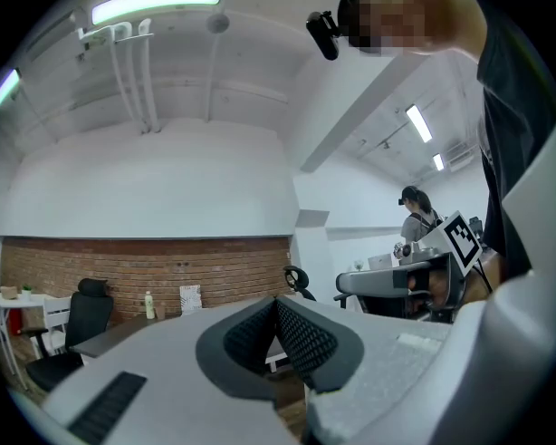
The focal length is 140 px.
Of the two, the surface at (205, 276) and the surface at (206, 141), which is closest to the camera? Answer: the surface at (205, 276)
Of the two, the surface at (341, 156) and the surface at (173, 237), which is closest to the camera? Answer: the surface at (173, 237)
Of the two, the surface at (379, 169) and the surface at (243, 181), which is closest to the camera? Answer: the surface at (243, 181)
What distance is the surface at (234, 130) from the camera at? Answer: 1.71 meters
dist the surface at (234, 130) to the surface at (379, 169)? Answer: 3.74 meters
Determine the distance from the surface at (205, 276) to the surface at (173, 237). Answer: 0.46 meters
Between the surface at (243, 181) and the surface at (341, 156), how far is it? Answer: 2.15 meters
